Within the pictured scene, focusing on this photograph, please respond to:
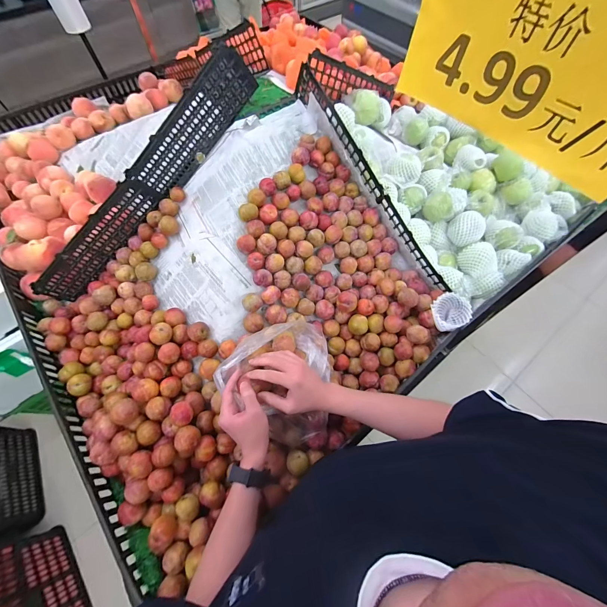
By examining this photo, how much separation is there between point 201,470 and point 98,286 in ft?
1.71

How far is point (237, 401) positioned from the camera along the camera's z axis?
19.20 inches

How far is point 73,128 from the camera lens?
3.300ft

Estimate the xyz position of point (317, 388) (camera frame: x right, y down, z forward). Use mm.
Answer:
(24, 146, 490)

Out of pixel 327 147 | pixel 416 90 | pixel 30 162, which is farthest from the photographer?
pixel 30 162

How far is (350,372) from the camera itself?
27.44 inches

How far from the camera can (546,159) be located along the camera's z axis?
321mm

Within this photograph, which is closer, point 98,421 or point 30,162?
point 98,421

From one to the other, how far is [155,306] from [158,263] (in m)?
0.12

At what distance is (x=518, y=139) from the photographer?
0.33 metres

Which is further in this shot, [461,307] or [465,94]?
[461,307]

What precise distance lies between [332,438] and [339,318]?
268 mm

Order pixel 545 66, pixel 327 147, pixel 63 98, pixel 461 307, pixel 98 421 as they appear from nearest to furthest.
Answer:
pixel 545 66 → pixel 98 421 → pixel 461 307 → pixel 327 147 → pixel 63 98

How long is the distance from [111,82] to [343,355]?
57.53 inches

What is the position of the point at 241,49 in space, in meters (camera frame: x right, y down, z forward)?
(-0.172, -0.704, 0.788)

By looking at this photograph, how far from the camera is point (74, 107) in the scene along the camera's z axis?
3.659 ft

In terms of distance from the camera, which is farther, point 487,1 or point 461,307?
point 461,307

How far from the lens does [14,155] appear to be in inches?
38.63

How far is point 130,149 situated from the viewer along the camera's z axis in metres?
0.85

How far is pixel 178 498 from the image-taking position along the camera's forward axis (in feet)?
1.75

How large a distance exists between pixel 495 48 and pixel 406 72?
113 millimetres

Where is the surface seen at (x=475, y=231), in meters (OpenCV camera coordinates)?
(0.452, -0.188, 0.748)

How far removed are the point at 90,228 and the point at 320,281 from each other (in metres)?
0.58
